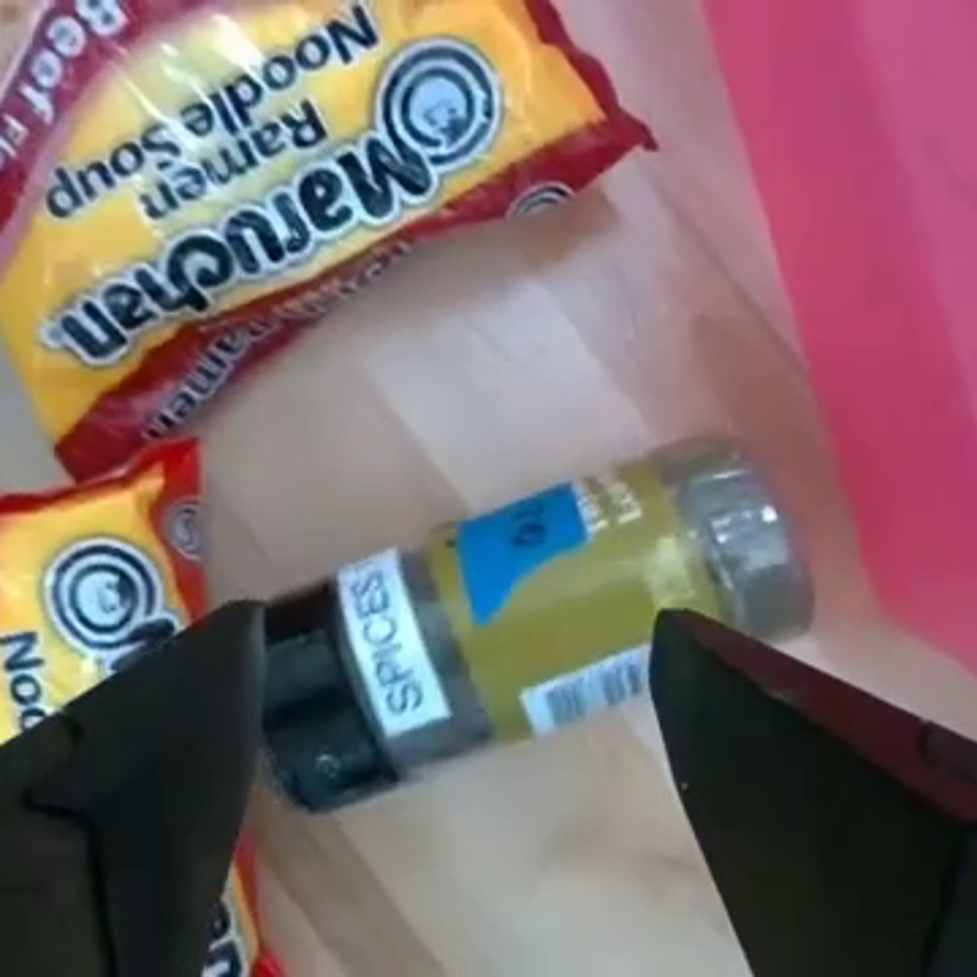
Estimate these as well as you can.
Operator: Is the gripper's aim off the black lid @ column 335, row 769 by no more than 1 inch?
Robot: no
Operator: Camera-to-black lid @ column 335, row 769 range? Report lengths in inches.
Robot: approximately 6.6 inches
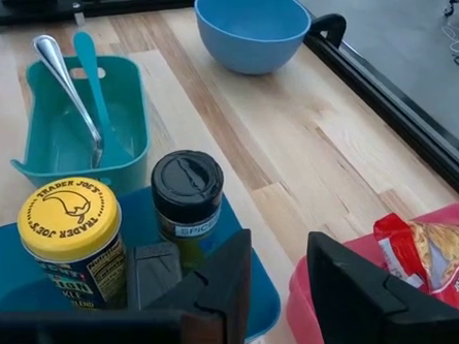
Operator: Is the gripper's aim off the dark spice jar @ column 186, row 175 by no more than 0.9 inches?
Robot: no
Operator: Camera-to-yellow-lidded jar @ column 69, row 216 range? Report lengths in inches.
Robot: approximately 6.8 inches
